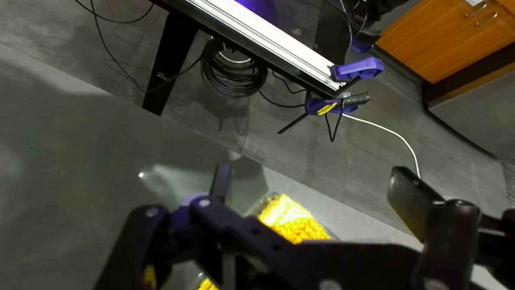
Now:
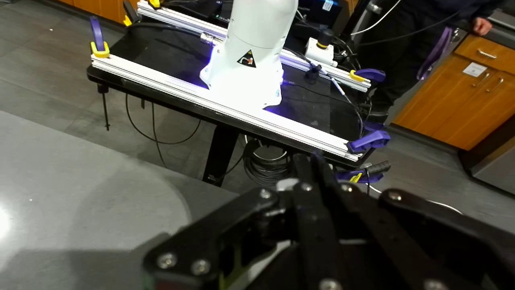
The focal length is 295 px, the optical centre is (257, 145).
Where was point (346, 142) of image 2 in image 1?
[330, 65]
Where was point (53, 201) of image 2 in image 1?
out of view
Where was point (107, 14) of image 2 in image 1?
out of view
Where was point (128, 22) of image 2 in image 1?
out of view
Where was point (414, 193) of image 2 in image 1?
[372, 118]
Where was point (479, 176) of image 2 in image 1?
[434, 110]
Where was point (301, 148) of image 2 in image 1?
[274, 62]
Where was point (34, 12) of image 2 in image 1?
out of view
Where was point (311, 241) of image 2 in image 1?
on the gripper
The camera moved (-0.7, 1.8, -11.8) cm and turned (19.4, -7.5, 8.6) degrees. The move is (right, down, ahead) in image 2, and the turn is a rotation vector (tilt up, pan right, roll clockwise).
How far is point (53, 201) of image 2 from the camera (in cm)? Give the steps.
Same point in image 1: out of view, so can't triangulate
Estimated depth ≈ 32.2 cm
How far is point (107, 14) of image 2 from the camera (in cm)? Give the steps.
Same point in image 1: out of view, so can't triangulate
Estimated depth ≈ 184.5 cm
